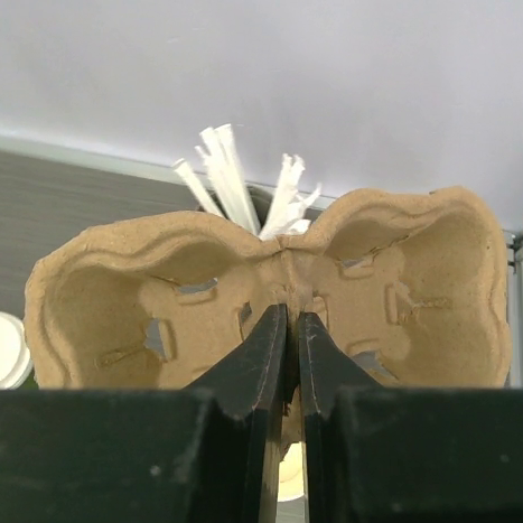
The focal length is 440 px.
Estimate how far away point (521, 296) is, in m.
0.624
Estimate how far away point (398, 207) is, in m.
0.161
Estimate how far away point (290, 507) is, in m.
0.482
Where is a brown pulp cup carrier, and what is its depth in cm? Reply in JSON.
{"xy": [410, 302], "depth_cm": 19.5}
